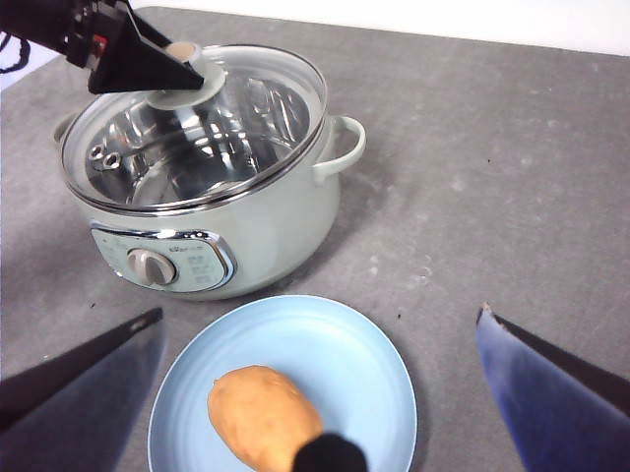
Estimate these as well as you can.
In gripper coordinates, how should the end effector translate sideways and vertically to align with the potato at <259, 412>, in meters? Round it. 0.04 m to the left, 0.15 m down
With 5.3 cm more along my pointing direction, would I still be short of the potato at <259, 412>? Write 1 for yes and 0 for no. 1
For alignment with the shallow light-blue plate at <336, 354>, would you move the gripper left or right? Right
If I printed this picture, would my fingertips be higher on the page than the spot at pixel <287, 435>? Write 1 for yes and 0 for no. 1
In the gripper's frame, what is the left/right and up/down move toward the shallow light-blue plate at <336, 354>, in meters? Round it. 0.01 m to the right, 0.16 m down
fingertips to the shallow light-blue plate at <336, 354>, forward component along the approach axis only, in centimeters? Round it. About 20 cm
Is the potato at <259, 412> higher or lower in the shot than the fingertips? Lower
